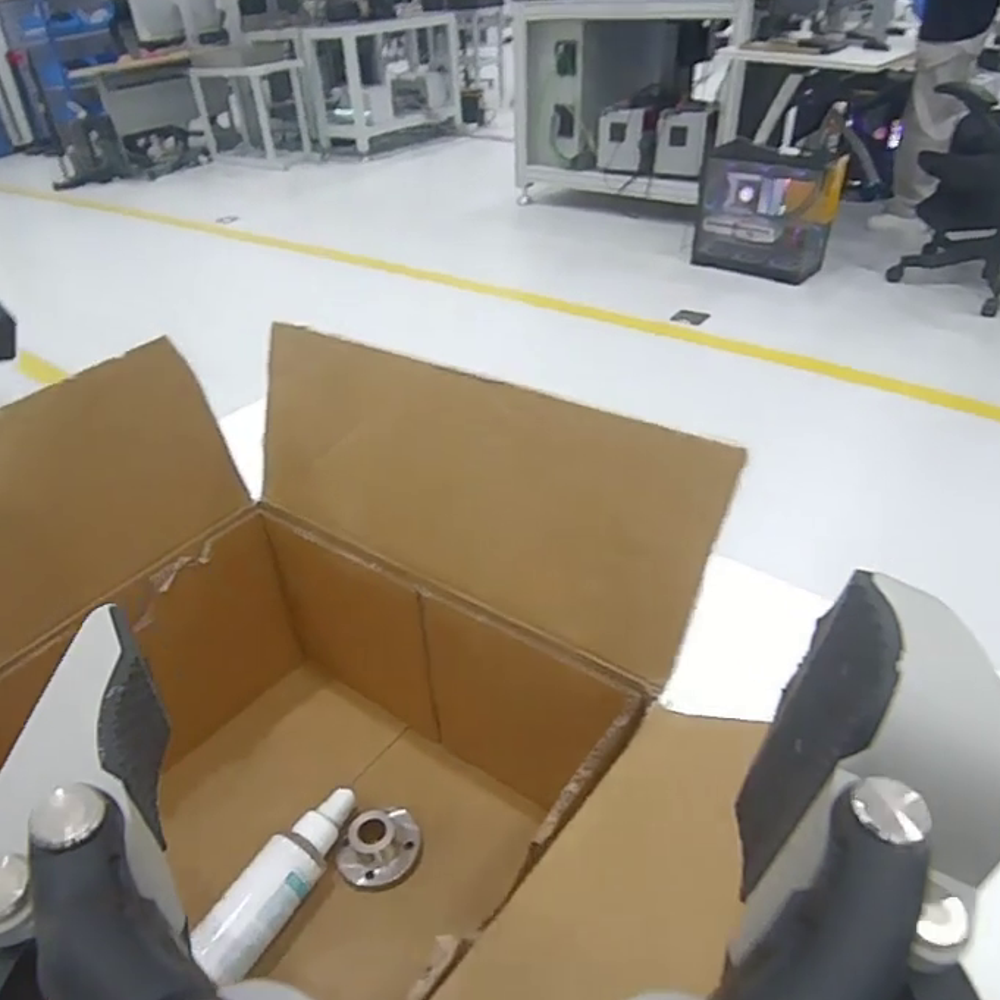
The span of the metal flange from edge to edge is 5.1 cm.
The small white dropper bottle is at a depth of 40.4 cm.
